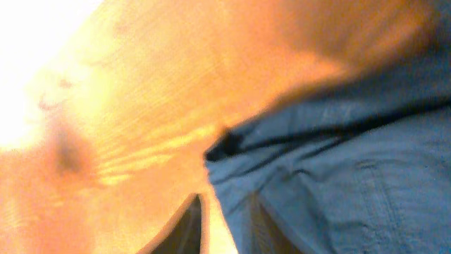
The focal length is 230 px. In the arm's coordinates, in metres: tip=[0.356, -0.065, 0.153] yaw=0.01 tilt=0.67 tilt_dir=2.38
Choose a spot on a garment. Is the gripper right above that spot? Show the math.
Garment: pixel (340, 159)
Going straight down, the gripper lands at: (292, 168)
Gap right in the picture ≈ 0.038 m
Gap up in the picture ≈ 0.011 m
Picture right, in the arm's axes = (cos(yaw), sin(yaw)) = (cos(0.01), sin(0.01)) = (1.000, 0.010)
Picture up, in the arm's axes = (-sin(yaw), cos(yaw)) = (-0.010, 1.000)
Move = gap right × picture right + gap up × picture up = 0.038 × (1.000, 0.010) + 0.011 × (-0.010, 1.000) = (0.038, 0.011) m
Goal = tip + move = (0.356, -0.065) + (0.038, 0.011) = (0.394, -0.054) m
Distance to move = √(0.038² + 0.011²) = 0.040 m
Lined up (within 0.02 m)? 0.040 ≥ 0.02, so no
